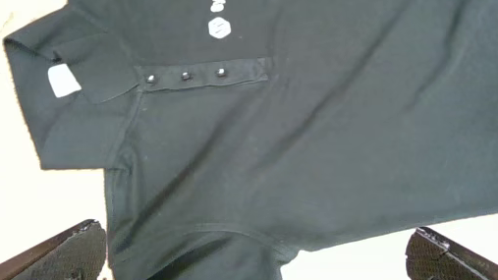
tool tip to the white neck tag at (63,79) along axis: 24.8 cm
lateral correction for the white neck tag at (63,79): Left
